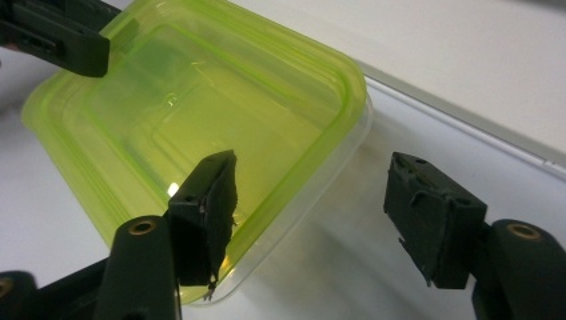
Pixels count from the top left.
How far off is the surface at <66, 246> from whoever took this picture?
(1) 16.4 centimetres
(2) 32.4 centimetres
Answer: (1) 16.4 centimetres
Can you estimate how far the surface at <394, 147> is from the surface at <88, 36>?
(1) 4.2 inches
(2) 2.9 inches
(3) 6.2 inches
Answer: (3) 6.2 inches
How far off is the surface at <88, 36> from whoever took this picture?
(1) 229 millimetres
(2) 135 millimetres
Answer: (2) 135 millimetres
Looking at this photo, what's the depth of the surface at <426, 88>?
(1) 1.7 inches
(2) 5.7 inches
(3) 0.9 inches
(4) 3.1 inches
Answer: (2) 5.7 inches
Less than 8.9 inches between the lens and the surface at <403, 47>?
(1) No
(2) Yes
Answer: (2) Yes
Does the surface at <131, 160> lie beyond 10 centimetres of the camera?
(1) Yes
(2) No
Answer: (1) Yes
